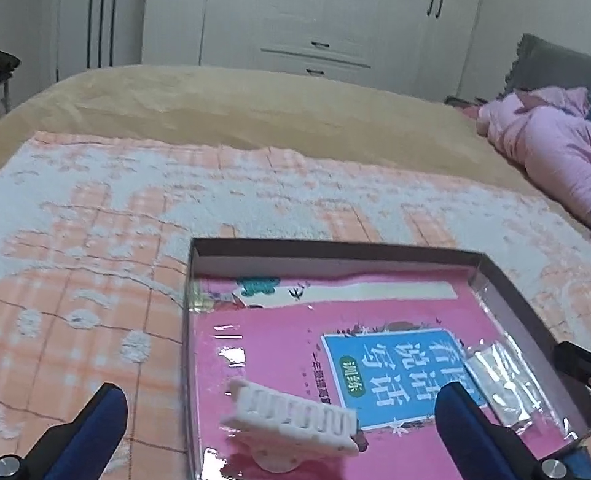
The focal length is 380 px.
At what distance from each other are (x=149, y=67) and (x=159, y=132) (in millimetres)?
965

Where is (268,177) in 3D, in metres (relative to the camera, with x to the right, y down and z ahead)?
(-0.035, -0.084, 0.502)

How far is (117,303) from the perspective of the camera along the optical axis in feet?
0.87

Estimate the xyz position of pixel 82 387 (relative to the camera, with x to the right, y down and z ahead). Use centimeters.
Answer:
(-13.4, 8.9, 19.8)

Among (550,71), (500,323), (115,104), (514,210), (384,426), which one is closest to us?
(384,426)

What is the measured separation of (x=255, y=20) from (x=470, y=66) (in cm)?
166.0

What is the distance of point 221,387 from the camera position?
0.23 m

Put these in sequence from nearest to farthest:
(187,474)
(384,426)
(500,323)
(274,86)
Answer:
(187,474)
(384,426)
(500,323)
(274,86)

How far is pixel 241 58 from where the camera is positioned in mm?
2351

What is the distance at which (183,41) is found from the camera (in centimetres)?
220.2

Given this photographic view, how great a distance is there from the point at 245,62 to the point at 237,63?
5.5cm

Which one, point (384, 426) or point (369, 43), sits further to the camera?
point (369, 43)

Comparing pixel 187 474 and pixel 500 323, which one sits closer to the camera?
pixel 187 474

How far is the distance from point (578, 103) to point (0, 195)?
196.0 cm

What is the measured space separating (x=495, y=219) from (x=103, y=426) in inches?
24.31

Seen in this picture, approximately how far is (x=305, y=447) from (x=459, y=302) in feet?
0.81

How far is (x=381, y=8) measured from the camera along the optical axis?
2287 millimetres

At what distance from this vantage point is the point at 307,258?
33.1 centimetres

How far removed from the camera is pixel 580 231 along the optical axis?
0.67m

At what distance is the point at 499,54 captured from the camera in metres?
2.22

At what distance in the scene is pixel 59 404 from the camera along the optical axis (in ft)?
0.60

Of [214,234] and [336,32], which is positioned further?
[336,32]

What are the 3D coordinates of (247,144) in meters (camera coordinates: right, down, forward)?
(-0.078, -0.159, 0.610)
